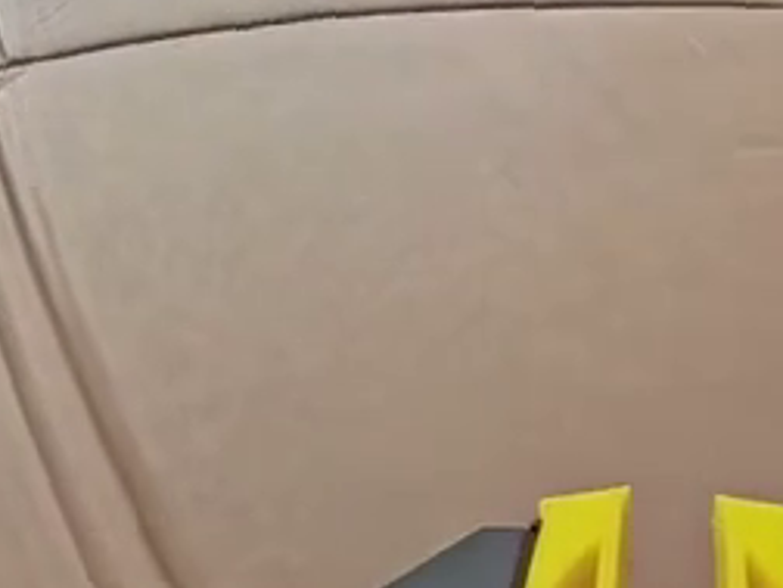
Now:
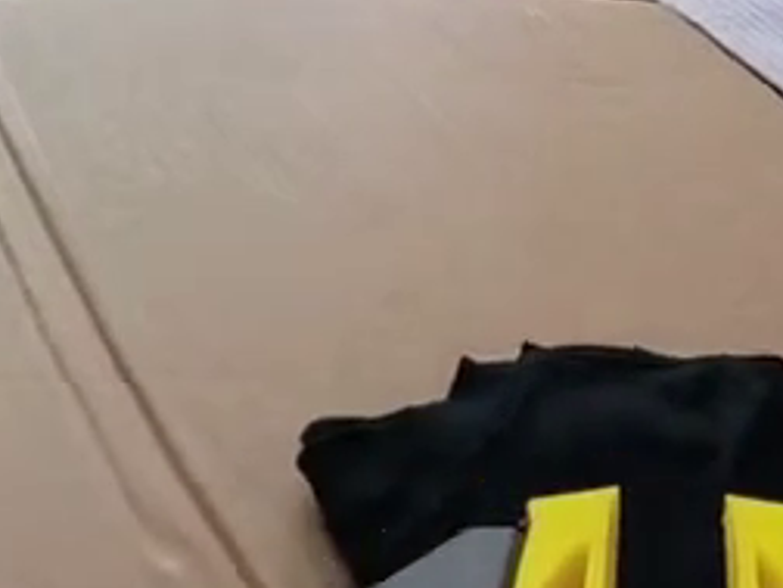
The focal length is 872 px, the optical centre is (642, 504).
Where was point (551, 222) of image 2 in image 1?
[741, 376]
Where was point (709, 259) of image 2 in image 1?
out of view
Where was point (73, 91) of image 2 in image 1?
[125, 219]
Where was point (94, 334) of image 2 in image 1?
out of view
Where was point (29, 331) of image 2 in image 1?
out of view
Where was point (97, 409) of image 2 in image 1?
out of view
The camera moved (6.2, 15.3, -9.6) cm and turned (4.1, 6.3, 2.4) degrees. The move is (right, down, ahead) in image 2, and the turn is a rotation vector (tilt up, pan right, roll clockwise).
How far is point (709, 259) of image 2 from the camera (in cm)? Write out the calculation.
Match in image 1: out of view, so can't triangulate
Depth: about 63.6 cm
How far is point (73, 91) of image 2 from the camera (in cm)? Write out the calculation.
Match in image 1: (125, 219)
Lens distortion: too large to triangulate
Depth: about 43.3 cm
